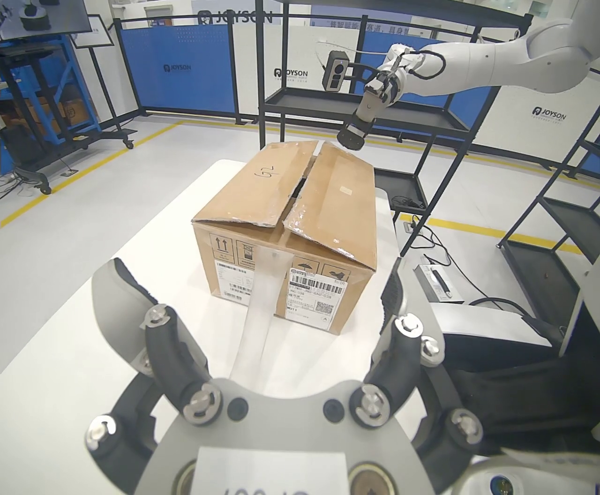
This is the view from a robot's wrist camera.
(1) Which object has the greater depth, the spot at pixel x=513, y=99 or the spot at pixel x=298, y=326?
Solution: The spot at pixel x=513, y=99
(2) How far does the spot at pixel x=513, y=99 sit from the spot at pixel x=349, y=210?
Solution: Around 335.4 cm
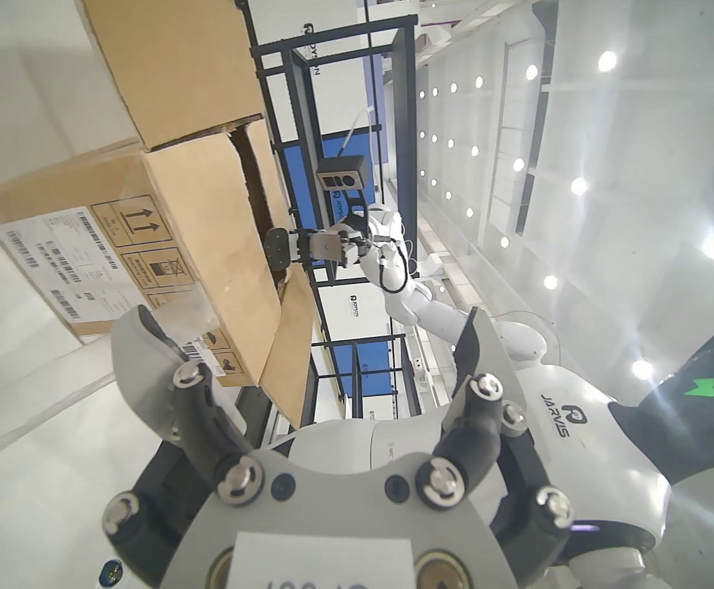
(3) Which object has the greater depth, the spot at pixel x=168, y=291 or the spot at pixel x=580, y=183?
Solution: The spot at pixel x=580, y=183
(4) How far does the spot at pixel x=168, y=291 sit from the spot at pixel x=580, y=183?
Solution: Around 530.1 cm
